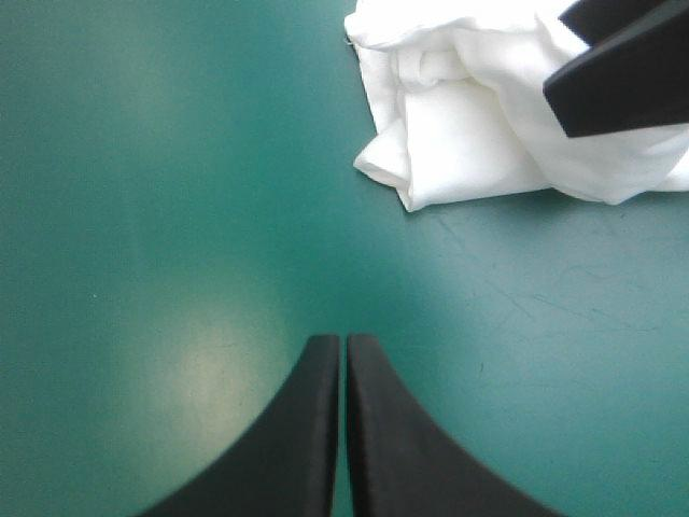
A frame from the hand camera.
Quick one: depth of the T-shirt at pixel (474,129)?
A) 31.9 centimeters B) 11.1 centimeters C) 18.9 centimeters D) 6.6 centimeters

A

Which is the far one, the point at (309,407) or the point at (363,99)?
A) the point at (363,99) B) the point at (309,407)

A

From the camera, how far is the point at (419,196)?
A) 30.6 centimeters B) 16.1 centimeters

A

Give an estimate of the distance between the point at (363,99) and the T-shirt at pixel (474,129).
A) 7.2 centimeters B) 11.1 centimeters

A

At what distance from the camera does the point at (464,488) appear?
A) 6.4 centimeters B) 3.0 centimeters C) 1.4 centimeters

A

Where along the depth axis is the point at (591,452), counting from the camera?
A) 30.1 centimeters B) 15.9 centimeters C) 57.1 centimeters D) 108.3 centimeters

A

